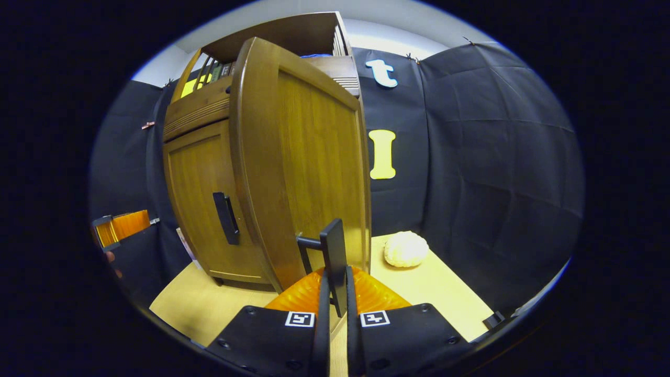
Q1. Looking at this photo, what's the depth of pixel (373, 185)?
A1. 91.2cm

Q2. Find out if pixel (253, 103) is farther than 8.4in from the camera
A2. no

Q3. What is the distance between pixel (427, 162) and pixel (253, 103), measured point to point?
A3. 105.8cm

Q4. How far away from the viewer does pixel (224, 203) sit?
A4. 29.5cm

